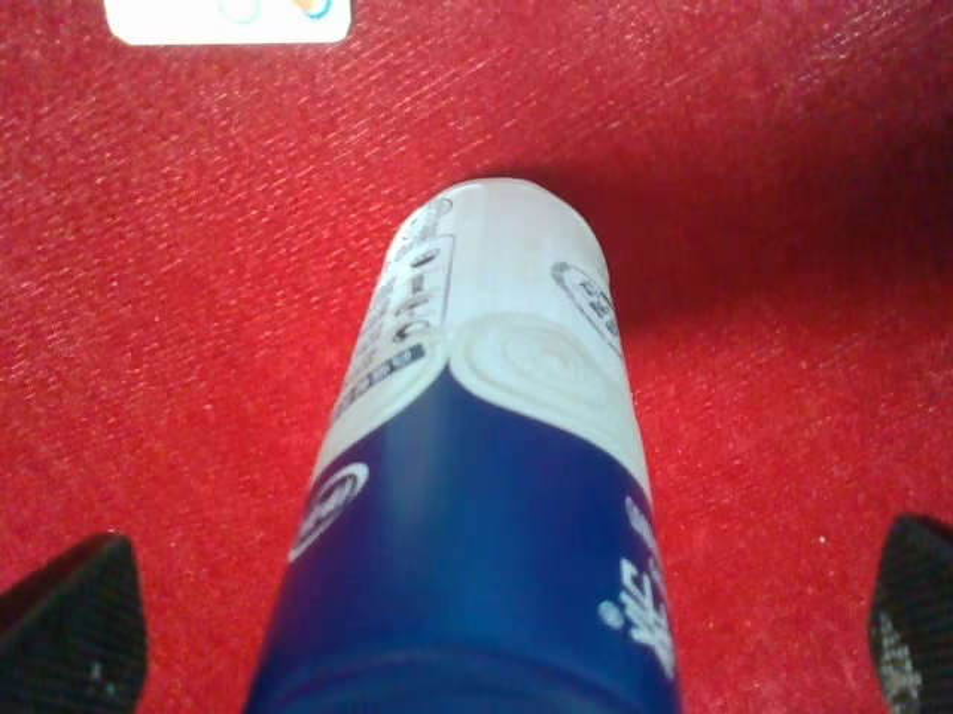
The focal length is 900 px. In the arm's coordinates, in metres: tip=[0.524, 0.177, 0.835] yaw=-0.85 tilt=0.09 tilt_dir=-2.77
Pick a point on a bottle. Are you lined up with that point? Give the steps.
Bottle: at (474, 568)
Where the gripper would land: (509, 284)
Offset right in the picture ≈ -0.003 m
Offset up in the picture ≈ 0.024 m, ignoring height (the point only appears below the landing spot because of the viewpoint)
Picture right, in the arm's axes = (cos(yaw), sin(yaw)) = (cos(-0.85), sin(-0.85)) = (0.660, -0.751)
Picture up, in the arm's axes = (-sin(yaw), cos(yaw)) = (0.751, 0.660)
Move = offset right * picture right + offset up * picture up = -0.003 * (0.660, -0.751) + 0.024 * (0.751, 0.660) = (0.016, 0.018) m
Target = tip + move = (0.524, 0.177) + (0.016, 0.018) = (0.540, 0.195) m
Distance to move = sqrt(0.016^2 + 0.018^2) = 0.024 m
Lined up (within 0.02 m)? 0.024 >= 0.02, so no
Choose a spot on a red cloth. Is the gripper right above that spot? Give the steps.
Red cloth: at (206, 200)
Where the gripper would land: (509, 284)
Offset right in the picture ≈ -0.069 m
Offset up in the picture ≈ 0.021 m
Picture right, in the arm's axes = (cos(yaw), sin(yaw)) = (cos(-0.85), sin(-0.85)) = (0.660, -0.751)
Picture up, in the arm's axes = (-sin(yaw), cos(yaw)) = (0.751, 0.660)
Move = offset right * picture right + offset up * picture up = -0.069 * (0.660, -0.751) + 0.021 * (0.751, 0.660) = (-0.030, 0.066) m
Target = tip + move = (0.524, 0.177) + (-0.030, 0.066) = (0.494, 0.243) m
Distance to move = sqrt((-0.030)^2 + 0.066^2) = 0.072 m
Lined up (within 0.02 m)? 0.072 >= 0.02, so no
